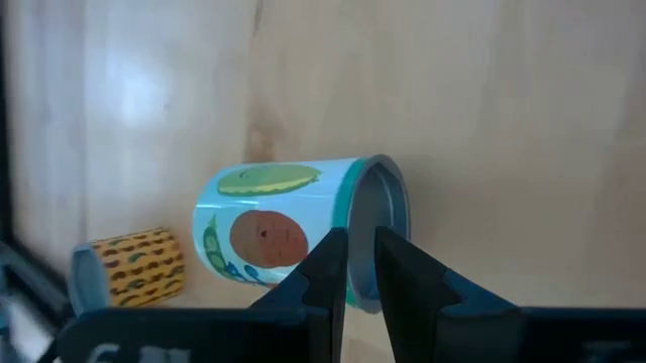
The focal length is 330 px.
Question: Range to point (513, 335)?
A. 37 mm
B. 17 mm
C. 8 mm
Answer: A

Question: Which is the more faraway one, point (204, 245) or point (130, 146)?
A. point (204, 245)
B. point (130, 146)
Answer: B

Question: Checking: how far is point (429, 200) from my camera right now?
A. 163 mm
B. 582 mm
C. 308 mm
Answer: A

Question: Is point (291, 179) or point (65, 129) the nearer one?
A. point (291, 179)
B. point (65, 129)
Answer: A

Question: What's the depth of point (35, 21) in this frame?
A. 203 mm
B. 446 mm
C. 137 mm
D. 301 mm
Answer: B

